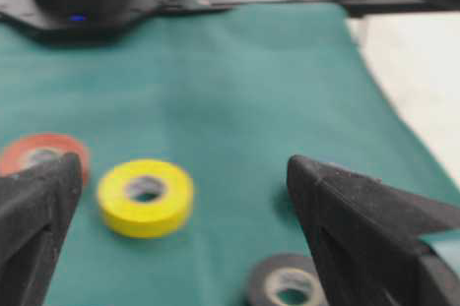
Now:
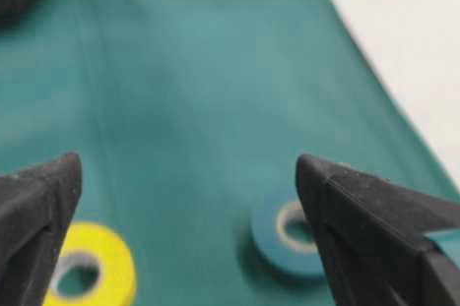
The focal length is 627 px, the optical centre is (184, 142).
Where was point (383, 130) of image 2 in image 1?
[398, 136]
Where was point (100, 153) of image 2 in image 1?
[171, 126]
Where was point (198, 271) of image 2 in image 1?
[241, 205]
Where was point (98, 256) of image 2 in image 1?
[163, 179]
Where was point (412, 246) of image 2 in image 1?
on the gripper
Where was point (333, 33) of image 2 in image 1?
[363, 73]
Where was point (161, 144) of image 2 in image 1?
[219, 125]
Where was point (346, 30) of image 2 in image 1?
[373, 72]
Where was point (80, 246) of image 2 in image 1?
[152, 172]
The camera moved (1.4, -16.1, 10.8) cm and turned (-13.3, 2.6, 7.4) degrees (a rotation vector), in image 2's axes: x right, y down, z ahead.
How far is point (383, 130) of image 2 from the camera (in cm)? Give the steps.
Same point in image 1: (398, 136)
Lens distortion: small
Without the rotation = (398, 136) rotated by (13.3, -2.6, -7.4) degrees = (361, -38)
Shift in y = -38 − 130 = -168 px
Pixels from centre = -38 − 142 = -180 px
Depth = (focal length × move down − pixels from centre × move ahead) / shift = (627 × (-16.1) − (-180) × 10.8) / (-168) = (-10094.7 − (-1944)) / (-168) = -8150.7 / (-168) = 48.5 cm
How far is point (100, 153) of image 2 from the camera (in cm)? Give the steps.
Same point in image 1: (171, 126)
Lens distortion: small
Without the rotation = (171, 126) rotated by (13.3, -2.6, -7.4) degrees = (130, -19)
Shift in y = -19 − 153 = -172 px
Pixels from centre = -19 − 142 = -161 px
Depth = (focal length × move down − pixels from centre × move ahead) / shift = (627 × (-16.1) − (-161) × 10.8) / (-172) = (-10094.7 − (-1738.8)) / (-172) = -8355.9 / (-172) = 48.6 cm
